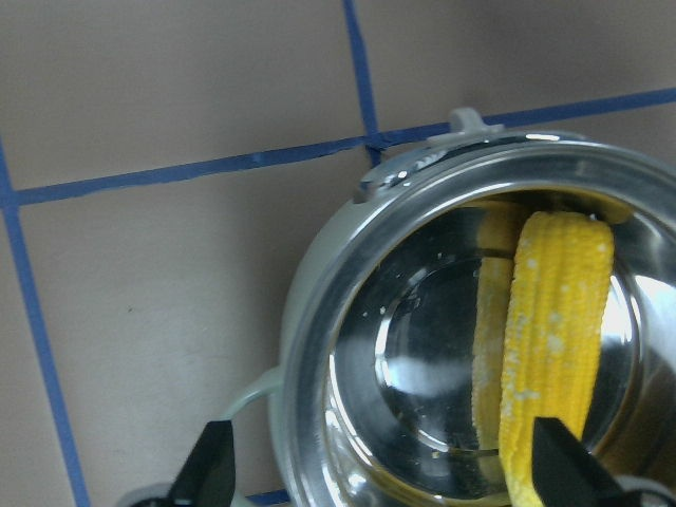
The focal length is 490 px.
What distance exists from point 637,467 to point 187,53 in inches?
15.20

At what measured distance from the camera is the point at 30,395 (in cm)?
34.6

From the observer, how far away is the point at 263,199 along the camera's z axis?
13.34 inches

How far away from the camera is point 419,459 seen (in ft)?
0.990

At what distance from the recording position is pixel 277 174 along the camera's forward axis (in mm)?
337

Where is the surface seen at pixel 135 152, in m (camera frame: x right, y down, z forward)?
(-0.140, -0.068, 0.330)

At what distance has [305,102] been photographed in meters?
0.333

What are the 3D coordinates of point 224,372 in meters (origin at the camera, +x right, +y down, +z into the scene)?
(-0.085, 0.086, 0.351)

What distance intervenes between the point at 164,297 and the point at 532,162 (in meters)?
0.254

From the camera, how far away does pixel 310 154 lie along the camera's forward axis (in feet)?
1.100

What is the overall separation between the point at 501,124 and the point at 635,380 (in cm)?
19.0

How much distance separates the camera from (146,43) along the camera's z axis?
1.058 feet

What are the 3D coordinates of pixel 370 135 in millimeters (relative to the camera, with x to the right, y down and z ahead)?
(19, -81, 338)

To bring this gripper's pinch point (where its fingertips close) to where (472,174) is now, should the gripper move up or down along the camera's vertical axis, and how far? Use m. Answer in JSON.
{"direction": "up", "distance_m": 0.093}

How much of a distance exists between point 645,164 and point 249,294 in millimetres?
249

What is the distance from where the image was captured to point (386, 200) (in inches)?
8.78

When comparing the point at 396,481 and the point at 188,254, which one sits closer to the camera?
the point at 396,481

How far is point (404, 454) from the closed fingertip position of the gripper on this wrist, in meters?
0.156

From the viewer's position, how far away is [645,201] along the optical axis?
24.7cm

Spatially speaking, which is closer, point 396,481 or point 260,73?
point 396,481

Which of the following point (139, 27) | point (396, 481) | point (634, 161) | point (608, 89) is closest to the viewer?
point (634, 161)

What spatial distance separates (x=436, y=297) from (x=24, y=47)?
312mm

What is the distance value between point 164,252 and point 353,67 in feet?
0.598

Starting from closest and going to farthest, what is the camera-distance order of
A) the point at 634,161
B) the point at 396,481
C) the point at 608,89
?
the point at 634,161 < the point at 396,481 < the point at 608,89

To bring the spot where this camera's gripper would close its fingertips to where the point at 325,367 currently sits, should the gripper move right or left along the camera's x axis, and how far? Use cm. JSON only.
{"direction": "left", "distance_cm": 2.0}

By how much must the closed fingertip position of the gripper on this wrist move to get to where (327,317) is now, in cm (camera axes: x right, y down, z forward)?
(-1.9, -2.9, 6.5)

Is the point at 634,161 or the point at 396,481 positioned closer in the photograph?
the point at 634,161
